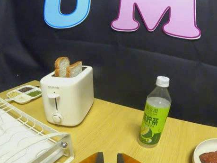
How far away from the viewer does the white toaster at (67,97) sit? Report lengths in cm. 42.1 centimeters
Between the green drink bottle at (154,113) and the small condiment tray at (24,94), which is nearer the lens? the green drink bottle
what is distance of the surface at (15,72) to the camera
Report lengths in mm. 918 millimeters
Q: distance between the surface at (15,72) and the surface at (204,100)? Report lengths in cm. 110.8 centimeters
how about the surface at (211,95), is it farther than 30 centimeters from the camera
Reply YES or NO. YES
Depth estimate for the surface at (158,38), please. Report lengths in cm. 55.4 centimeters
